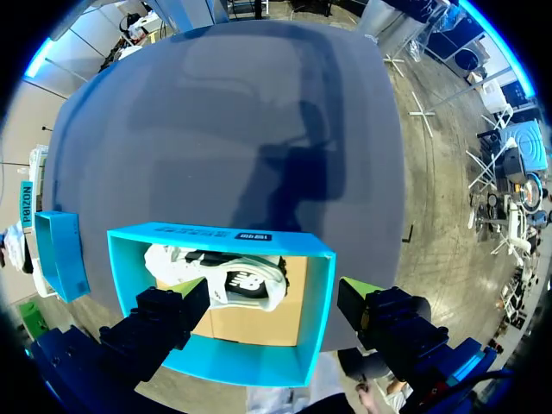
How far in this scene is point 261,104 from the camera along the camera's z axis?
0.346 meters

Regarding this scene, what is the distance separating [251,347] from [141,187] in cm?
47.1

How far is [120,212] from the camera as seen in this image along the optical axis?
355mm

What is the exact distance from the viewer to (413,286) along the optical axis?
1.188 m

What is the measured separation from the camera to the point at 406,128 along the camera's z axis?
3.700ft

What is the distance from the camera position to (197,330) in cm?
36.3

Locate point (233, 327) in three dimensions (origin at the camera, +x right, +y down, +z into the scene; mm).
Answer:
(-99, 277, 363)

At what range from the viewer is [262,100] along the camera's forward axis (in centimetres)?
34.6

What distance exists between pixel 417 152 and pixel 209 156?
1.618m

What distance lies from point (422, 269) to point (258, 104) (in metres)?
1.778

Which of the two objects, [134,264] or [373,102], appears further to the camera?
[373,102]

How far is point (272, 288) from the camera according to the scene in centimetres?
25.4

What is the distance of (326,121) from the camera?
1.146 ft

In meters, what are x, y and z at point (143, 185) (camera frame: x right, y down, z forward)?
(-0.314, -0.063, 0.353)

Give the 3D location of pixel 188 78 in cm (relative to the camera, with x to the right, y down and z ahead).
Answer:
(-22.4, -34.6, 34.0)

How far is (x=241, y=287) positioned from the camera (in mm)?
308

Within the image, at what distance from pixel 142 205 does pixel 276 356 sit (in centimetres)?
47.6

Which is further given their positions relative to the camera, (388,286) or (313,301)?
(388,286)

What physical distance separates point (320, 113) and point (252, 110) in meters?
0.148

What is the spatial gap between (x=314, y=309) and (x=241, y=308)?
0.175 metres

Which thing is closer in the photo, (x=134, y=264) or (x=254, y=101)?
(x=134, y=264)
